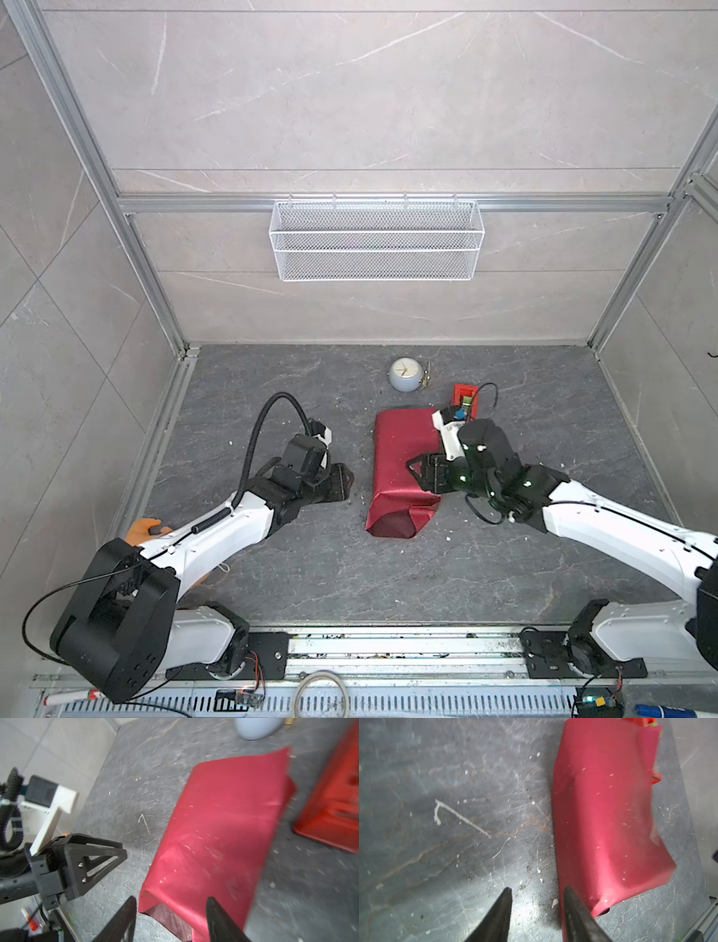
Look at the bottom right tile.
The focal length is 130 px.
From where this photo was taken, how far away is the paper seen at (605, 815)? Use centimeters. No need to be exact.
Looks like 14 centimeters.
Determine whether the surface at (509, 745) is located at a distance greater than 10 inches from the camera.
nope
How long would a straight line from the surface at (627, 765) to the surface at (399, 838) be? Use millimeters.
Around 266 millimeters, point to point.
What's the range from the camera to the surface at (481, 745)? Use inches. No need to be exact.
7 inches from the camera.
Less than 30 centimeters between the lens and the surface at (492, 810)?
yep
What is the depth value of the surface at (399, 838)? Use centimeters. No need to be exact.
Roughly 12 centimeters from the viewpoint.
